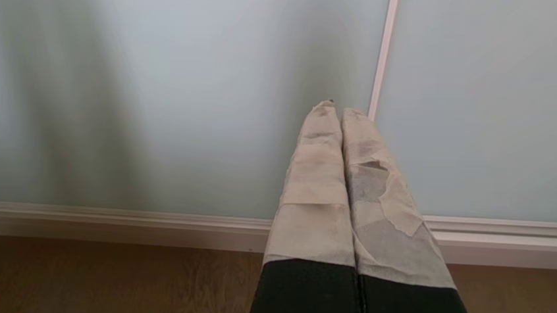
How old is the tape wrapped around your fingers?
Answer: I can't tell the tape's age from a photo.
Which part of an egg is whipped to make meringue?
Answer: The egg white
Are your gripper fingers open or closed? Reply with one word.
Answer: Closed
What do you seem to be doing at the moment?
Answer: I seem to be reaching toward a frosted panel door, perhaps to slide it.
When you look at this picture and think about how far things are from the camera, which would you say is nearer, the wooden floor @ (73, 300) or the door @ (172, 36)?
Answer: door
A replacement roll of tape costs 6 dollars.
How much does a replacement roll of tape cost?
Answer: 6 dollars
